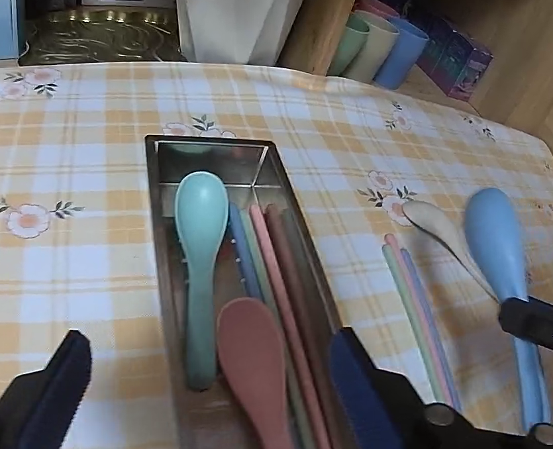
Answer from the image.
Camera distance of the spot at (x=520, y=215)?
1) 2.10 m 2) 0.76 m 3) 1.26 m 4) 0.46 m
Answer: 4)
Distance of the spot at (x=521, y=57) from the lens?
1) 2.83 m 2) 0.59 m 3) 0.27 m 4) 1.29 m
Answer: 2)
distance from camera to the spot at (x=397, y=234)?
1) 0.50 m 2) 0.71 m 3) 0.24 m 4) 0.35 m
Answer: 4)
How far is the spot at (x=543, y=142) located from the spot at (x=520, y=215)?
1) 0.73 m 2) 0.34 m
Answer: 2)
am i right that the spot at (x=377, y=342) is further from camera than the spot at (x=0, y=249)
1) Yes 2) No
Answer: 1)
From where this photo was taken, how far away is the spot at (x=302, y=394)?
1) 1.51 m 2) 0.21 m 3) 0.41 m 4) 0.79 m
Answer: 2)
Say the depth of the spot at (x=543, y=142).
1) 0.45 m 2) 1.55 m 3) 0.68 m 4) 1.02 m
Answer: 3)
